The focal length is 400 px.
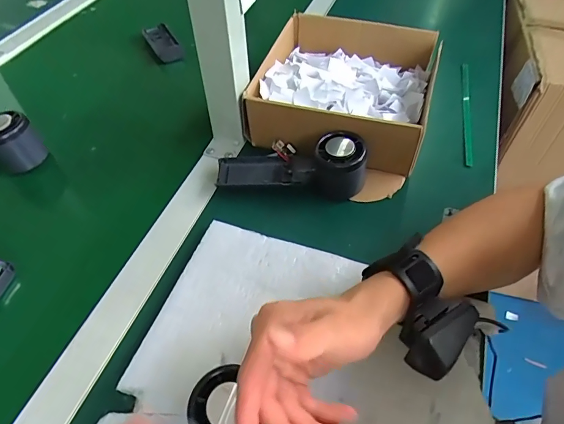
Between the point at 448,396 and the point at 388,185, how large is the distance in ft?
0.756

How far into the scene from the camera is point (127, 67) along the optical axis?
2.213 ft

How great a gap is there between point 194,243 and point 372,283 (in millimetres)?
187

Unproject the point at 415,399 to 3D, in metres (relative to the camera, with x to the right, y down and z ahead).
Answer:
(0.102, 0.144, 0.309)

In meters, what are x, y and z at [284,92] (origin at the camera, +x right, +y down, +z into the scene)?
(0.003, -0.141, 0.476)

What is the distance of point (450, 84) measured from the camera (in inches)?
24.15

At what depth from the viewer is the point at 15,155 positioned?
0.473 m

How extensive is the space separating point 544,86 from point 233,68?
596 millimetres

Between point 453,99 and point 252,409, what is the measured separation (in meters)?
0.575

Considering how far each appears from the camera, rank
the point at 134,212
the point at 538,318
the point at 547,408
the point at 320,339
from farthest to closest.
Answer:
the point at 538,318 → the point at 134,212 → the point at 547,408 → the point at 320,339

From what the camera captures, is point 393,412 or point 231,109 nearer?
point 393,412

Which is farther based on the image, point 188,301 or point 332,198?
point 332,198

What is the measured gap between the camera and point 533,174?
0.810 meters

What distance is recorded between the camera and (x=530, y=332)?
106.1cm

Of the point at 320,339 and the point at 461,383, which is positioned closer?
the point at 320,339

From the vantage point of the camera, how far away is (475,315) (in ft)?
1.047

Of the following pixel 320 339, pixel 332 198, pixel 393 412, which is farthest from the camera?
pixel 332 198

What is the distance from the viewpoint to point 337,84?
47.4cm

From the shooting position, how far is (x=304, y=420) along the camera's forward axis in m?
0.245

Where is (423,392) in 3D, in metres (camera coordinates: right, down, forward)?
(0.109, 0.139, 0.311)

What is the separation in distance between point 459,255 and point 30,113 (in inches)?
27.31

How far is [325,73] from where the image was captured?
1.596 feet

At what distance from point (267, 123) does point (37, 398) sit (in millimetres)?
344
